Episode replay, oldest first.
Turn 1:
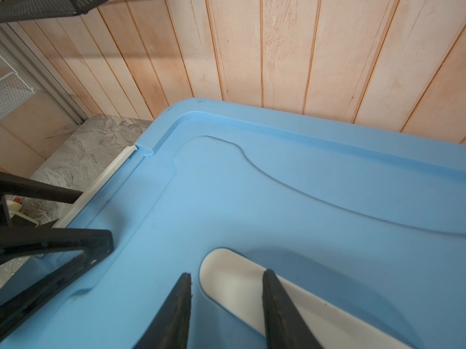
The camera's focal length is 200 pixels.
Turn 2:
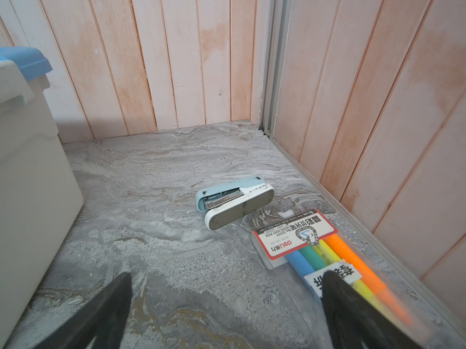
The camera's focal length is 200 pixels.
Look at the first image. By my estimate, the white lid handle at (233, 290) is 9 centimetres from the camera.
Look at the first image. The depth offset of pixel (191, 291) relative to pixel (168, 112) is -8 centimetres.
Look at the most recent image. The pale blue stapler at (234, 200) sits 25 centimetres from the camera.
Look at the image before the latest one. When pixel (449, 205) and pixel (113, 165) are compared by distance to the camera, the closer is pixel (449, 205).
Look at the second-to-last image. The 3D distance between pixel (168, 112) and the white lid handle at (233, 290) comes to 15 centimetres.
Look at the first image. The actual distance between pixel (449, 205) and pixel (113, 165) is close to 21 centimetres.
